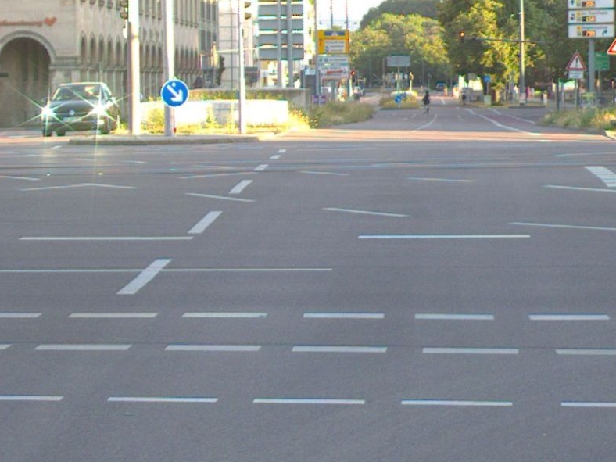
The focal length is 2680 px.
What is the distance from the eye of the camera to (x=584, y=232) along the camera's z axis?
2334 cm

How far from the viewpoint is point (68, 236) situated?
23401 mm

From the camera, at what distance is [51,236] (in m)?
23.4

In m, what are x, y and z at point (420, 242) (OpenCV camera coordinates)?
(0.94, 0.10, 22.31)

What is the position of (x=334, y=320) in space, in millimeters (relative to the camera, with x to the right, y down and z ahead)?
(165, 538, 16273)

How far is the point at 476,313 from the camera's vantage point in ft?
54.8

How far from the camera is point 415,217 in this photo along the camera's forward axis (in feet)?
83.3

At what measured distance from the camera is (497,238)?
893 inches

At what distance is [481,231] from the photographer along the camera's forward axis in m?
23.7

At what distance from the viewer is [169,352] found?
1462 centimetres

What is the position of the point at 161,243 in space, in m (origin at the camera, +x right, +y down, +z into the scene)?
(-1.22, 0.10, 22.50)

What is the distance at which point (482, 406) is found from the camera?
12397 mm
